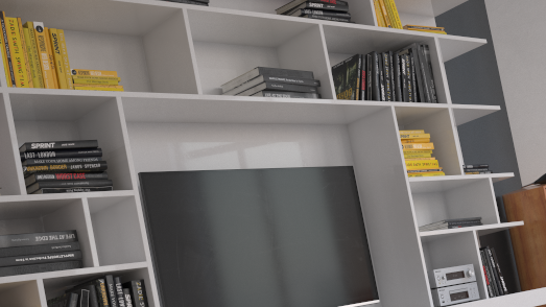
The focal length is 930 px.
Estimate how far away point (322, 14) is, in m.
4.142
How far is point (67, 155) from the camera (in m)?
3.166
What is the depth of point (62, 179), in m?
3.150
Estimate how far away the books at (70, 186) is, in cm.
315.6
